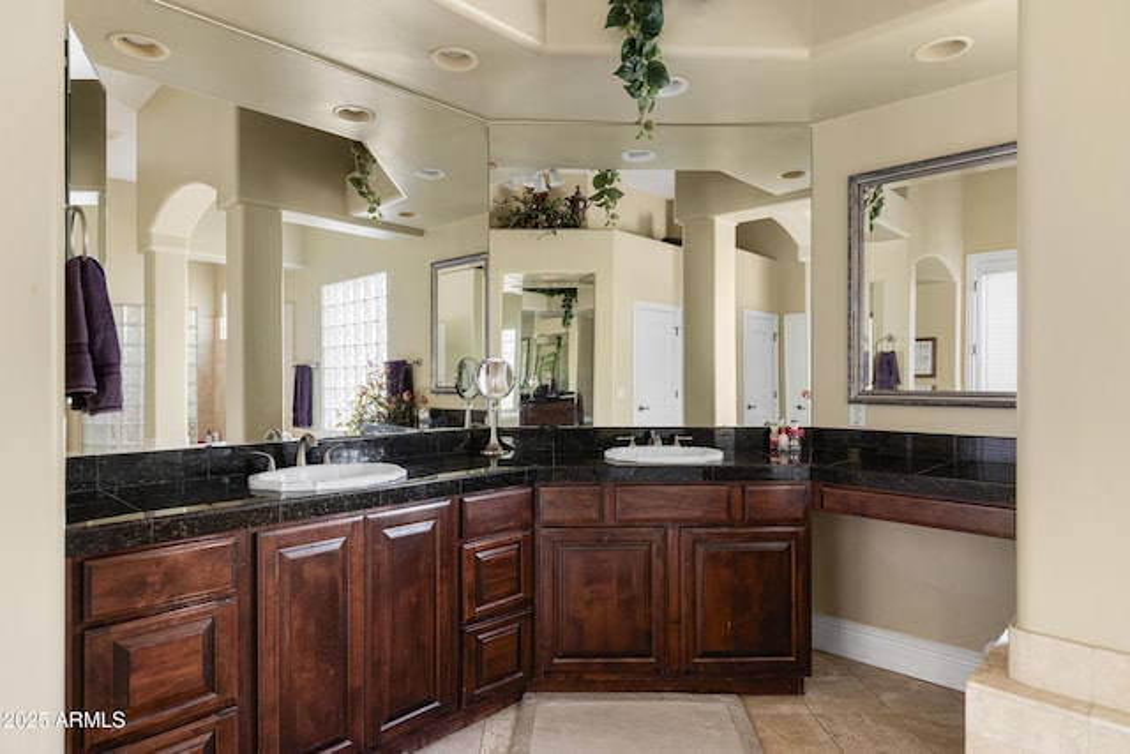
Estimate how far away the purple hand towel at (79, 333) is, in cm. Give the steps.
Edges: (80, 255), (80, 409)
True size: about 38.3 cm
Size in pixels = 409 - 255 = 154 px
Focal length: about 690 px
Depth = focal length * true size / size in pixels = 690 * 38.3 / 154 = 171.6 cm
